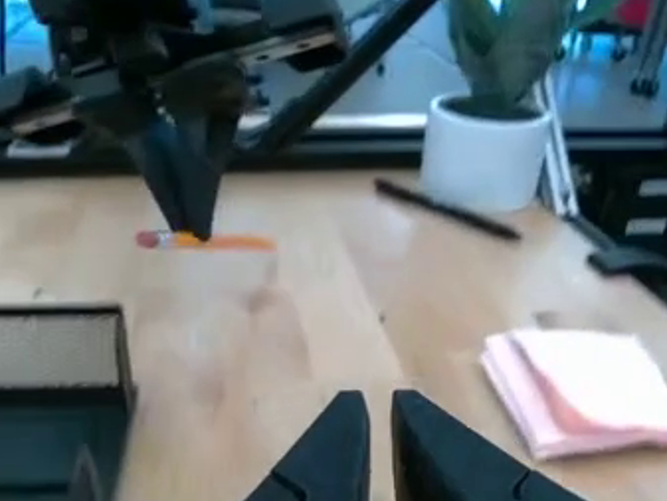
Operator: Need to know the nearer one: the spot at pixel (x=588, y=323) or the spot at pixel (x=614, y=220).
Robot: the spot at pixel (x=588, y=323)
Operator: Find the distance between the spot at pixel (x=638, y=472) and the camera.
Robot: 0.275 meters
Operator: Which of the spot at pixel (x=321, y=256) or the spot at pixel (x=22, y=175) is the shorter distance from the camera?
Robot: the spot at pixel (x=321, y=256)
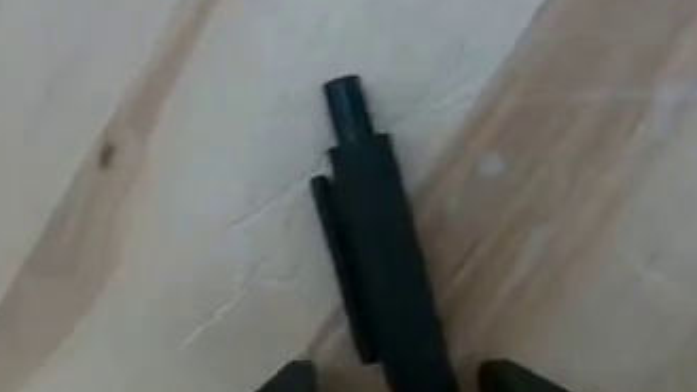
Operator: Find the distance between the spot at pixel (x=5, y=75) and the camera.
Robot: 0.091 meters
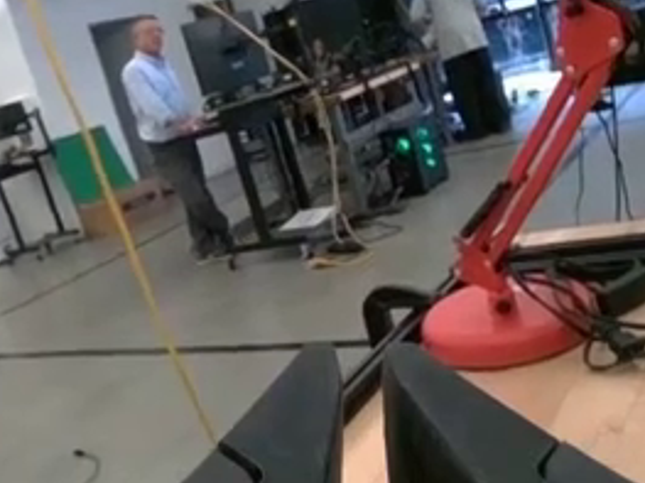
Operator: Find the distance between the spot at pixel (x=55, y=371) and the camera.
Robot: 3.845 meters
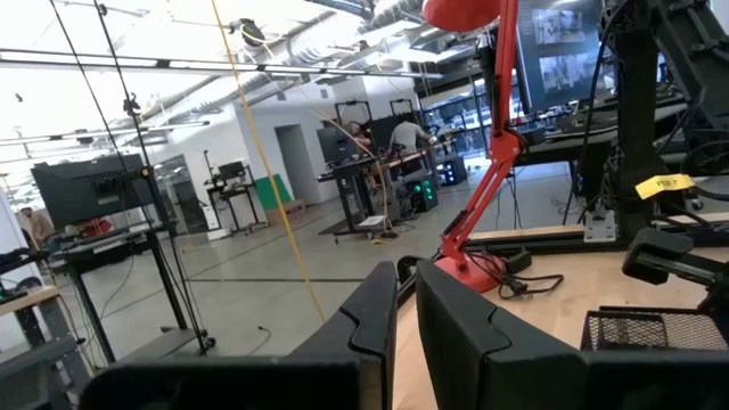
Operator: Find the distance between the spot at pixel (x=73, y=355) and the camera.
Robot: 1.828 meters
